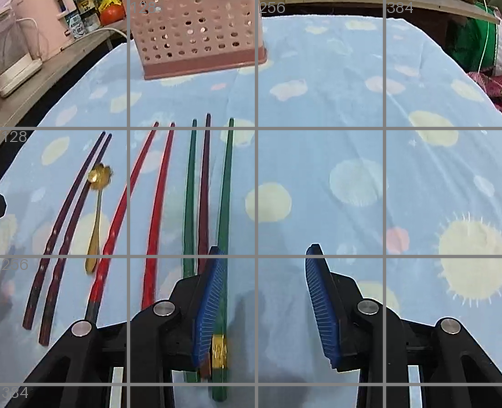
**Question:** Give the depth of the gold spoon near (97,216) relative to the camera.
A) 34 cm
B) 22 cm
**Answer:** B)

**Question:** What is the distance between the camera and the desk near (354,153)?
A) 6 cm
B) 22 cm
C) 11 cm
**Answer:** B)

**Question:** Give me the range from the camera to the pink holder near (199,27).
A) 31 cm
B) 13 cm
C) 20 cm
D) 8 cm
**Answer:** A)

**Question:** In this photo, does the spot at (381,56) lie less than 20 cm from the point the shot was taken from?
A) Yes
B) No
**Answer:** B)

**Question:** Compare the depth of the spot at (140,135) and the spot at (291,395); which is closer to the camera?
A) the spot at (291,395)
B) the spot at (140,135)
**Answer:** A)

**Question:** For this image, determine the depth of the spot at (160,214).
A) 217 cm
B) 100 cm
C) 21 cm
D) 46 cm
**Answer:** C)

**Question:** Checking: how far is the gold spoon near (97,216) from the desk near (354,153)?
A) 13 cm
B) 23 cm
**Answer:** B)

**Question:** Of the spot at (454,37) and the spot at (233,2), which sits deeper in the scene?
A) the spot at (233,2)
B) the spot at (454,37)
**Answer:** B)

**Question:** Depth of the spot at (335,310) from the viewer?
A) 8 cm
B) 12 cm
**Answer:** A)

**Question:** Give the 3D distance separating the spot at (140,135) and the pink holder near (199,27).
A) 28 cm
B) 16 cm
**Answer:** B)

